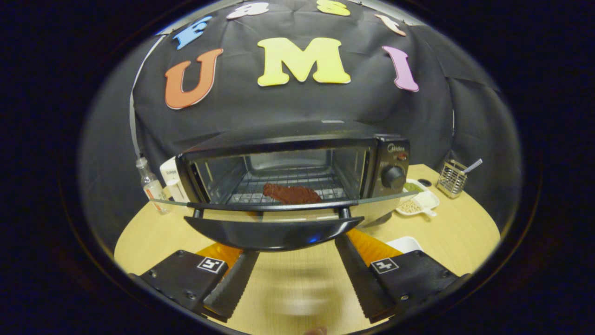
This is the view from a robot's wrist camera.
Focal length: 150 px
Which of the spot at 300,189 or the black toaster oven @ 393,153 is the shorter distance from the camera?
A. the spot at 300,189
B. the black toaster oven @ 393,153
B

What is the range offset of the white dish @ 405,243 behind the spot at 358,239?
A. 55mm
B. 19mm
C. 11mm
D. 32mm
A

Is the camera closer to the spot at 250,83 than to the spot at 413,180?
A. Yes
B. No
B

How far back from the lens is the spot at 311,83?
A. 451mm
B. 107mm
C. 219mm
A

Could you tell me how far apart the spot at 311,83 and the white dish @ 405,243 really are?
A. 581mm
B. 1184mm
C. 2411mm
A

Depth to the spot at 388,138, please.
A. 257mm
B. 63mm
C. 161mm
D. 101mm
C

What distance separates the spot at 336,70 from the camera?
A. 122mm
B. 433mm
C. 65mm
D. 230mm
B

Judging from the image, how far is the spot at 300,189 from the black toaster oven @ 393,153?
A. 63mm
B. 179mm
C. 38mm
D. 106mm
B

